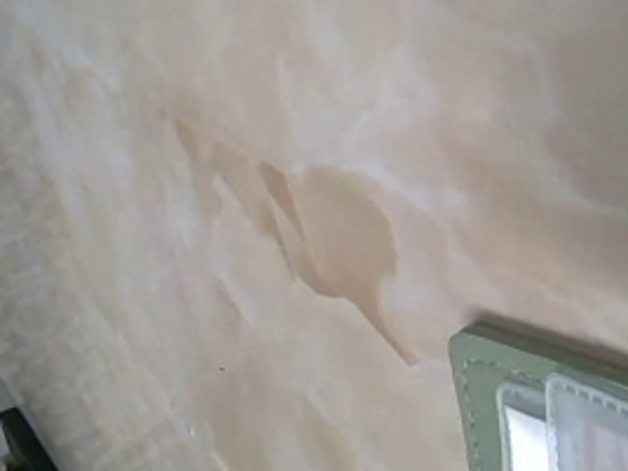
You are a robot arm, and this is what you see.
Compared to the spot at pixel (221,106), how much farther from the lens is the spot at pixel (92,333)? Report lengths in centimeters. No need to be exact. Digits only.
16

Compared to the spot at pixel (519,397), how much farther from the lens is the spot at pixel (130,43)? Report lengths in centimeters. No need to be exact. Digits only.
9

Compared to the spot at pixel (291,209), how much farther from the lens is the spot at pixel (153,247)? Report lengths in centimeters. No need to be exact. Digits only.
7

what's the real distance the spot at pixel (221,106) to the spot at pixel (130,43)
Report lengths in centimeters. No need to be exact. Digits only.
4

what depth is the spot at pixel (526,458) at
Report lengths in centimeters. No need to be exact. Digits only.
12

How far is the spot at pixel (291,209) to the spot at pixel (519,397)? Report lengths in centimeters. No need to be exact. Digits only.
6

